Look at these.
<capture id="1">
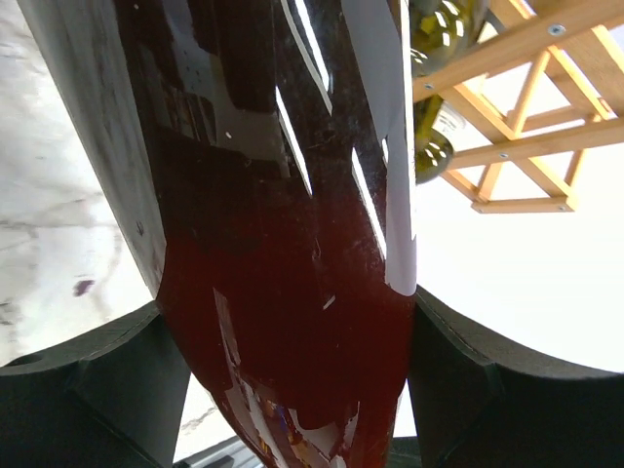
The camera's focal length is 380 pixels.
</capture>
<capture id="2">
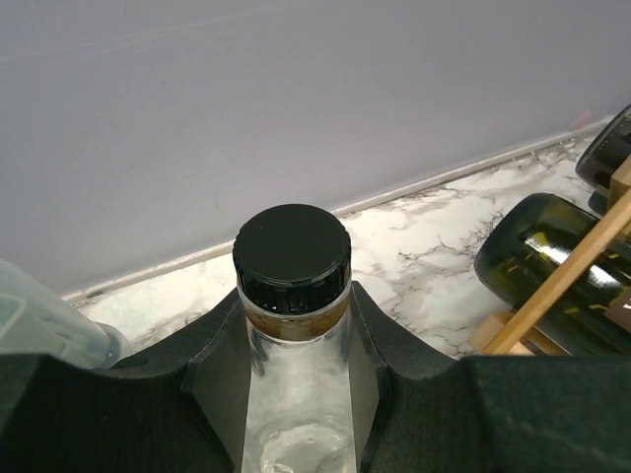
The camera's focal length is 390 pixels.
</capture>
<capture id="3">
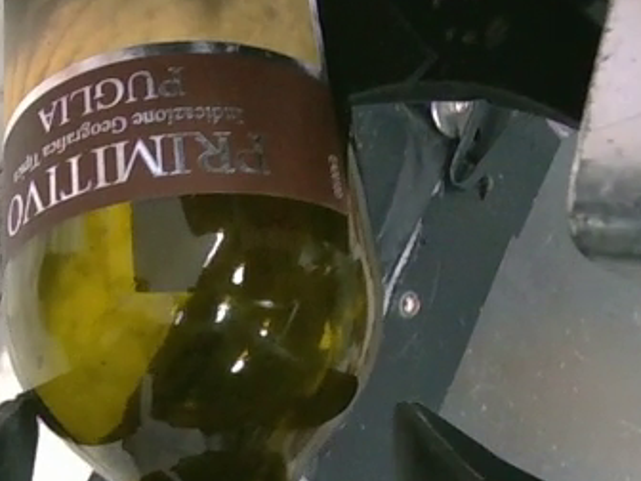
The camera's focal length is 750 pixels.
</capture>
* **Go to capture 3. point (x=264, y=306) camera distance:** 11.6 centimetres
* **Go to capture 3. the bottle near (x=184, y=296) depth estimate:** 11.4 centimetres
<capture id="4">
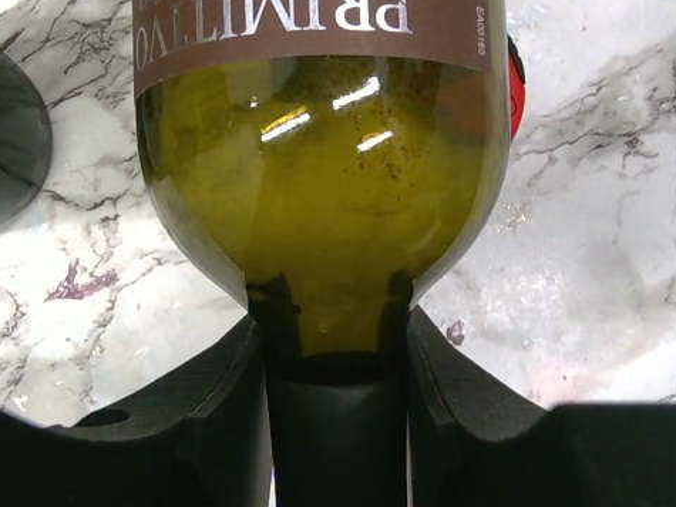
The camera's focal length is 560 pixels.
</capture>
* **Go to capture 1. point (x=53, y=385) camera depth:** 6.2 centimetres
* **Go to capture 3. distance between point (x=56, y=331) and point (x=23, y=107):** 4.4 centimetres
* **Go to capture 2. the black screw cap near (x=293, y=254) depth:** 9.3 centimetres
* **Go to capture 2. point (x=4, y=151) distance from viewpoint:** 29.9 centimetres
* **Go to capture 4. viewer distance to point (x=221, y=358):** 10.2 centimetres
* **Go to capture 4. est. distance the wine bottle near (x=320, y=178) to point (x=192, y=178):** 2.1 centimetres
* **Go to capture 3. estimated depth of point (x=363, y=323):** 13.2 centimetres
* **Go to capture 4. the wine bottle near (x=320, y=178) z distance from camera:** 8.5 centimetres
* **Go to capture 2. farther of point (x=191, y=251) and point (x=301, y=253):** point (x=191, y=251)
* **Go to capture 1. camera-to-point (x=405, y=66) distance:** 7.3 centimetres
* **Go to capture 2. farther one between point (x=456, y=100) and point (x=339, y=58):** point (x=456, y=100)
